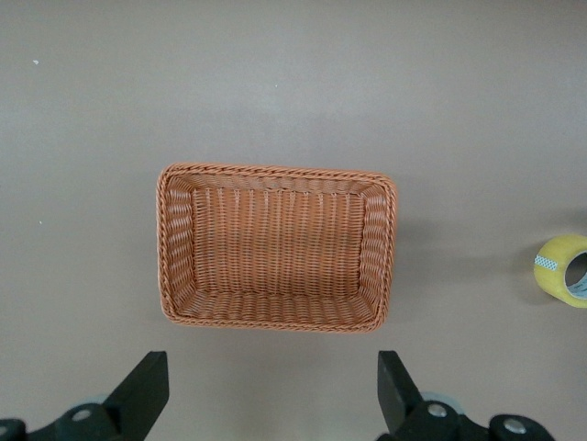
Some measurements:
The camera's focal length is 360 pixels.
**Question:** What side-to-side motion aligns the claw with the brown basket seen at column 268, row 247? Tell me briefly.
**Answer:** My estimate is 0.036 m to the left.

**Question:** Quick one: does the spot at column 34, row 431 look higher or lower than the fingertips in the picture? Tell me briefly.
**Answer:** In the picture, the spot at column 34, row 431 appears lower than the fingertips.

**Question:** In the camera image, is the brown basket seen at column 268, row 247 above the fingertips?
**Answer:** Yes.

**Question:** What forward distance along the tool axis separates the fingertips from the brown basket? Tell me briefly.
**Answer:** The brown basket: 0.410 m.

